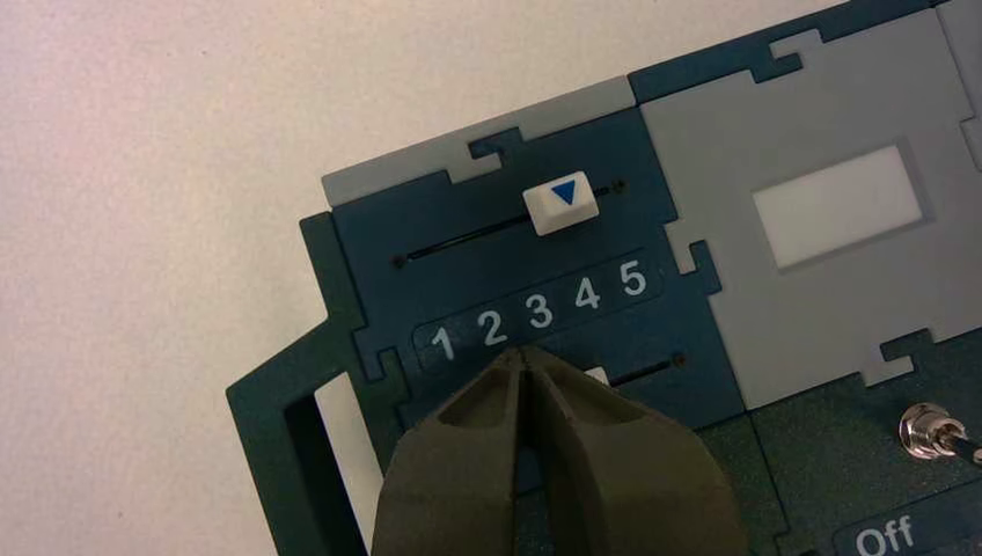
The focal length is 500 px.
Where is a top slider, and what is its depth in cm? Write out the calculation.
Position in the image: (561, 203)
Edge pixels: (529, 215), (592, 192)
Apparent size = sqrt((592 - 529)**2 + (215 - 192)**2) = 67 px
True size ~ 1.8 cm
Distance from the camera = focal length * true size / apparent size = 500 * 1.8 / 67 = 13.4 cm
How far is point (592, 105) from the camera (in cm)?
15.2
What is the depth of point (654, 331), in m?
0.15
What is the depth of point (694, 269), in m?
0.15
